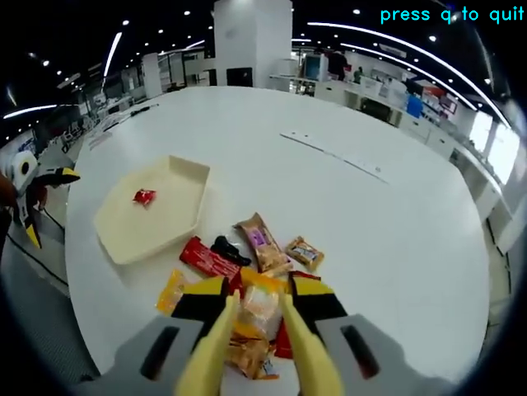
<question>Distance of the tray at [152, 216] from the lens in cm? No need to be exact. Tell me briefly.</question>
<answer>I'd say 23 cm.</answer>
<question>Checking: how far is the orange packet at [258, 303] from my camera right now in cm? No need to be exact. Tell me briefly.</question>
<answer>Its depth is about 13 cm.</answer>
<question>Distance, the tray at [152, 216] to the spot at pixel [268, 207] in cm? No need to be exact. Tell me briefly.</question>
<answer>Estimated: 18 cm.</answer>
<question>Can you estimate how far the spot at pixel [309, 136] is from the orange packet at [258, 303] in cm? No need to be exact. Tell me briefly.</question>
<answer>41 cm or so.</answer>
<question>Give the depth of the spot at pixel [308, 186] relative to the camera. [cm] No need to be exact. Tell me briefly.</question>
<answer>It's roughly 28 cm from the lens.</answer>
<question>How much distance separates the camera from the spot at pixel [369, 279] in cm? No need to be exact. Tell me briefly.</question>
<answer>16 cm from the camera.</answer>
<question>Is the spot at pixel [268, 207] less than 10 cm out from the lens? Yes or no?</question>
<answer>No.</answer>
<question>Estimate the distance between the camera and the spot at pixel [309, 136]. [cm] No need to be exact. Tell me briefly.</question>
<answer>It's 42 cm away.</answer>
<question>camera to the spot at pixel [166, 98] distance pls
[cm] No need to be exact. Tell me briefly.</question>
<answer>Roughly 108 cm.</answer>
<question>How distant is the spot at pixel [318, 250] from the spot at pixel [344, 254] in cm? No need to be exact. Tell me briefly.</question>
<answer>Around 4 cm, point to point.</answer>
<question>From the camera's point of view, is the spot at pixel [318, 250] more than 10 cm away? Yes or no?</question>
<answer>Yes.</answer>
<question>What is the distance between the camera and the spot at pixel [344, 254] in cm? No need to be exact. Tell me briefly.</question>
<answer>Its depth is about 19 cm.</answer>
